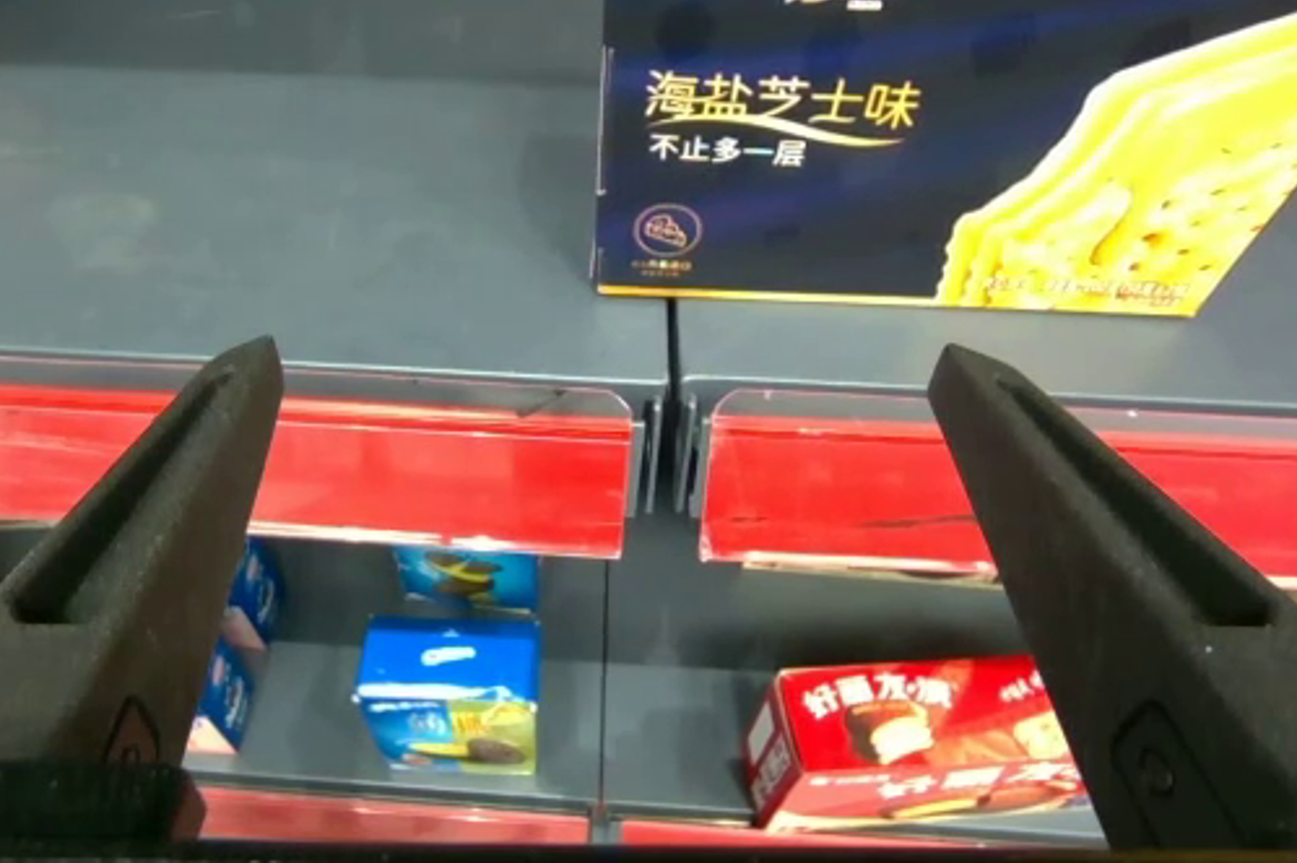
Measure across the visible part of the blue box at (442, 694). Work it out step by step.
Physical size ~ 9.5 cm
Edge pixels: (357, 691), (536, 698)
Apparent size = sqrt((536 - 357)**2 + (698 - 691)**2) = 179 px
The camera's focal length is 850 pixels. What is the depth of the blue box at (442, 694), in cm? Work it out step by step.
Distance from the camera = focal length * physical size / apparent size = 850 * 9.5 / 179 = 45.1 cm
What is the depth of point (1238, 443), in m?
0.206
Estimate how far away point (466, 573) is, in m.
0.558
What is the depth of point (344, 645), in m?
0.581
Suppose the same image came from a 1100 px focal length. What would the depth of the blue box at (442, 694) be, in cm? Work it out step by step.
Distance from the camera = focal length * physical size / apparent size = 1100 * 9.5 / 179 = 58.4 cm
